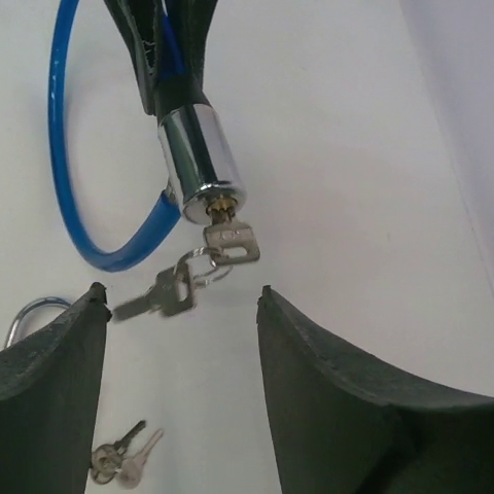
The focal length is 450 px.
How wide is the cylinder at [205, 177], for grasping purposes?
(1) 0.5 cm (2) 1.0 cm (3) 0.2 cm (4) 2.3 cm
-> 4
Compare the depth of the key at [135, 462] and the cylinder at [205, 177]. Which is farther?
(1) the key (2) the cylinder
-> 1
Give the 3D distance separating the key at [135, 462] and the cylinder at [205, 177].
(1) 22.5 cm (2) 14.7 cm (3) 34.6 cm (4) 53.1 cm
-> 1
